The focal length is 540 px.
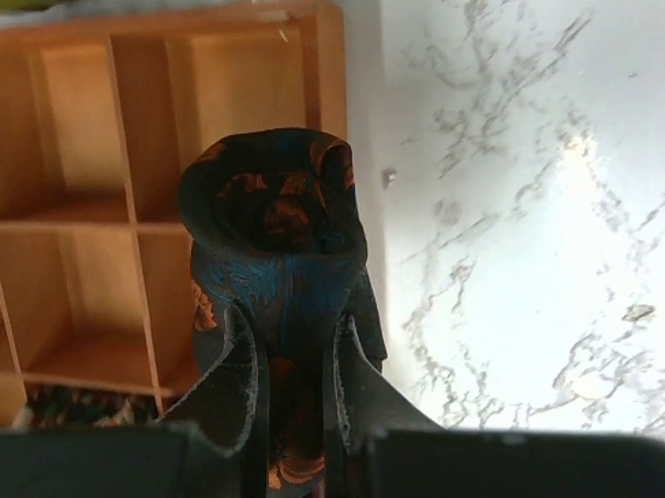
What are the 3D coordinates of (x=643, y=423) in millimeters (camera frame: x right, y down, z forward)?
(149, 84, 260)

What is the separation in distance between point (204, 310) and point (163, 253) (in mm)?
113

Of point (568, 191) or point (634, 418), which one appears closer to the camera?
point (568, 191)

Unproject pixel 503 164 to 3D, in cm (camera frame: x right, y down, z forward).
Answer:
(7.5, -3.7, 23.9)

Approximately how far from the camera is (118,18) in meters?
0.213

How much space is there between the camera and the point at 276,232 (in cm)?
14.1

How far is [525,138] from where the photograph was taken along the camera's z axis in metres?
0.234

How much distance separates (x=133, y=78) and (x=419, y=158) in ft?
0.434

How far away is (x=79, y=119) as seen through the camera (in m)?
0.275

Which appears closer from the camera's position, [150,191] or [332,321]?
[332,321]

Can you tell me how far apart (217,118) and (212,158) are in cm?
10.8

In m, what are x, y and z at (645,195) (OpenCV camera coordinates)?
(0.131, -0.022, 0.229)

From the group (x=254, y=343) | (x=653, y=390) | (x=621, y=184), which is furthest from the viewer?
(x=653, y=390)

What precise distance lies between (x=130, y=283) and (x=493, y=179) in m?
0.199

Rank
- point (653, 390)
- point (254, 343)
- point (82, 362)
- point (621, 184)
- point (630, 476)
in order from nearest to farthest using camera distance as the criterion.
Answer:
point (630, 476)
point (254, 343)
point (621, 184)
point (653, 390)
point (82, 362)

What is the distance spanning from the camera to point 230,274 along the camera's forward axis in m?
0.125

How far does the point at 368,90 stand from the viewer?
0.244 m

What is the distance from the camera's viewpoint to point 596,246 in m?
0.240

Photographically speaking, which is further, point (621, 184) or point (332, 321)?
point (621, 184)

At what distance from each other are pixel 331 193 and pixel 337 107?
10.4 centimetres

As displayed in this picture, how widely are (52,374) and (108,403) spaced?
35 mm

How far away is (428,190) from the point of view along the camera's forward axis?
251 millimetres

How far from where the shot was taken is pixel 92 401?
27.2 centimetres
